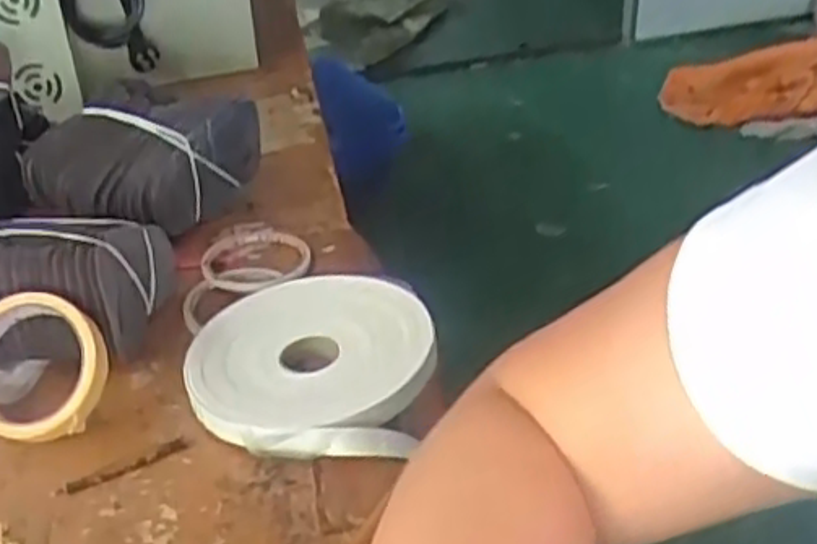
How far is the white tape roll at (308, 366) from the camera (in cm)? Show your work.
Opposite edges: (182, 366), (435, 366)
Physical size ≈ 16.6 cm
Size in the image = 435 − 182 = 253 px
Focal length ≈ 960 px
Depth = focal length × physical size ÷ size in the image = 960 × 16.6 ÷ 253 = 63.0 cm
